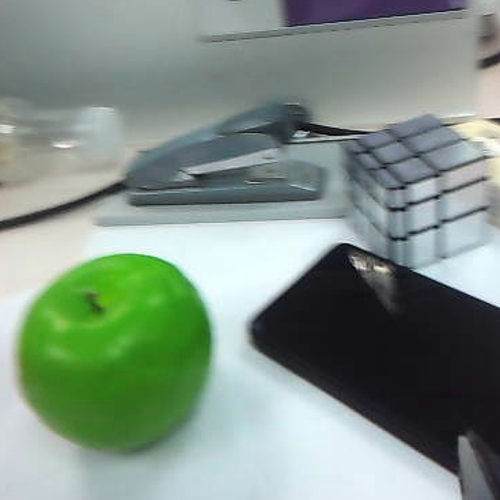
Prompt: If the gripper moves right in the camera's view, relative to the black phone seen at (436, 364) is it heading away from it or toward it?
Response: toward it

Prompt: If the two were slid sideways, each keeping its distance from the camera, until they overlapped in the picture, which of the stapler or the apple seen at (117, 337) would be on top?
Response: the apple

Prompt: Of the stapler or the black phone, which would a right-moving sweep hit last?
Response: the black phone

Prompt: If you crop this photo from the top edge downward, is the black phone the last of the two to be cut away, compared with the stapler?
Response: yes

Prompt: If a background remover erased everything farther away than the nearer of the stapler and the apple, would the stapler be erased?
Response: yes

Prompt: If objects were handed over in order from the top of the image to the bottom, which of the stapler or the black phone would be handed over first?
Response: the stapler

